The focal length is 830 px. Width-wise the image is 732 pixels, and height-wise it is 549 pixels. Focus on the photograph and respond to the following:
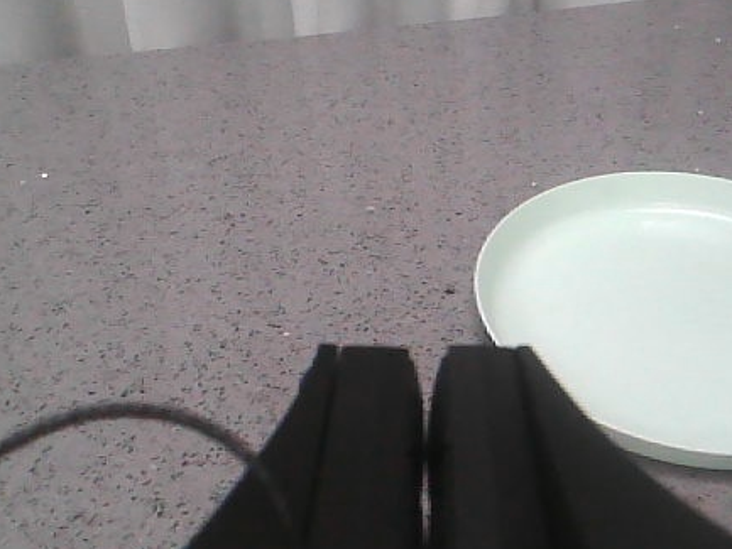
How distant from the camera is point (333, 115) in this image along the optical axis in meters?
0.553

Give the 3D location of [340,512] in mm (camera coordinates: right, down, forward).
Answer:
(-2, 23, 84)

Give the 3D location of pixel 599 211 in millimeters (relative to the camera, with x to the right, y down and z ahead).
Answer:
(123, -33, 429)

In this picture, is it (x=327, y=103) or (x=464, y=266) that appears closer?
(x=464, y=266)

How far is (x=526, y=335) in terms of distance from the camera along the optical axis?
1.193 feet

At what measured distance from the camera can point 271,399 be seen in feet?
1.151

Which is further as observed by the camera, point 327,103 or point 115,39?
point 115,39

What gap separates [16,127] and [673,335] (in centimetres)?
43.8

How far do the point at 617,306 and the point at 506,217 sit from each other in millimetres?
69

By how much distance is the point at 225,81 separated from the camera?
606 mm

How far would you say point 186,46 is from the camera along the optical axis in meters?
0.661

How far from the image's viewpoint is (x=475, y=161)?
1.618ft

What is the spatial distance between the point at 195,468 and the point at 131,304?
111mm

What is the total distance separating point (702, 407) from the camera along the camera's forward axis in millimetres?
325

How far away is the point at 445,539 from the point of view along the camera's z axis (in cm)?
8.3

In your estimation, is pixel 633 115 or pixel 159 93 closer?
pixel 633 115

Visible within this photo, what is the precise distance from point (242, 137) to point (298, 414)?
1.498ft

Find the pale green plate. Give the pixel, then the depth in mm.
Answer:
(700, 315), 366 mm
